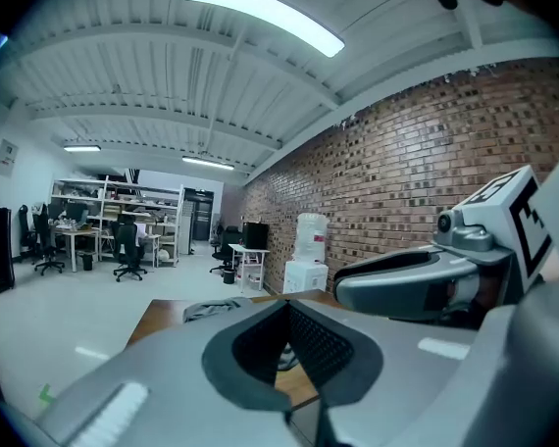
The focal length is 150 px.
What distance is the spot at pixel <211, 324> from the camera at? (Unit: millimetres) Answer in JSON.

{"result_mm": 69}

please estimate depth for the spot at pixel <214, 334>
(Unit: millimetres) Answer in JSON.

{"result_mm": 62}

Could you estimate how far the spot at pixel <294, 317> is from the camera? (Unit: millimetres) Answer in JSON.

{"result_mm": 94}

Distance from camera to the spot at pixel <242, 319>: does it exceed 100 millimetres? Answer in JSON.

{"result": false}

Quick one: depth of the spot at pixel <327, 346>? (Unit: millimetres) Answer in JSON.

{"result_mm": 65}

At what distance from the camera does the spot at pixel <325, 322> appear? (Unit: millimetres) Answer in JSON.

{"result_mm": 73}

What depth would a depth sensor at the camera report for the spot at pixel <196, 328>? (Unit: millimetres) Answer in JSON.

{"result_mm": 65}

